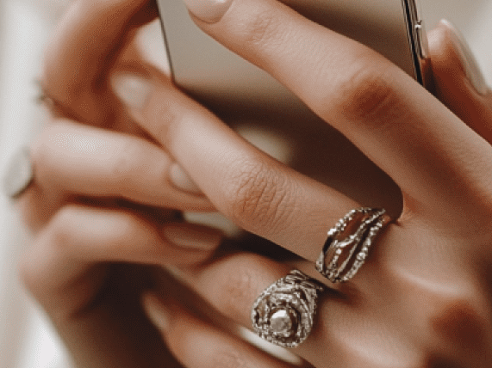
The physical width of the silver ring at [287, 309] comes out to 2.0 cm.
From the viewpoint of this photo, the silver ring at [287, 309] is 32.5 cm away.
